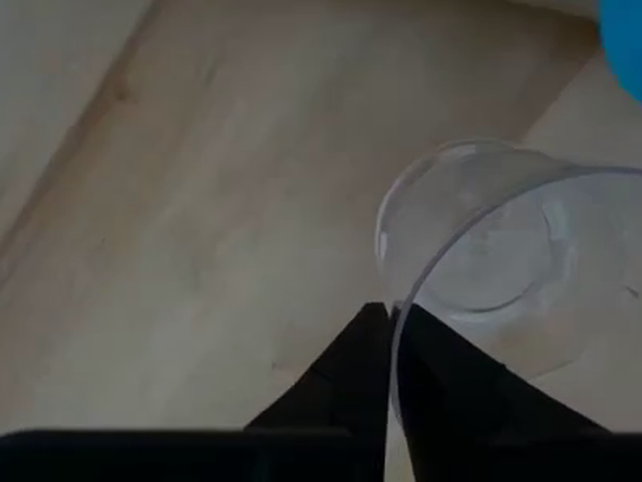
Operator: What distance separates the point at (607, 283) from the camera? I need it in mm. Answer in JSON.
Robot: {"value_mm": 204}
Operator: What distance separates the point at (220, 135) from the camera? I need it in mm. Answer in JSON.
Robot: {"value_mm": 202}
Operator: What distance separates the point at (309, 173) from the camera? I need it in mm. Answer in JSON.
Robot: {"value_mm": 204}
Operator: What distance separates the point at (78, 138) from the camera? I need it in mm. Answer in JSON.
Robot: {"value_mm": 205}
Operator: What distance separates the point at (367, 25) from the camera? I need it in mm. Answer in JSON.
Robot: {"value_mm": 190}
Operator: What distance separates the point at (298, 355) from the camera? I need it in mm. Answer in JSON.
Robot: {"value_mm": 223}
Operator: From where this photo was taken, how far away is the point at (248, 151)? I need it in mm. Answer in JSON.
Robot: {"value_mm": 203}
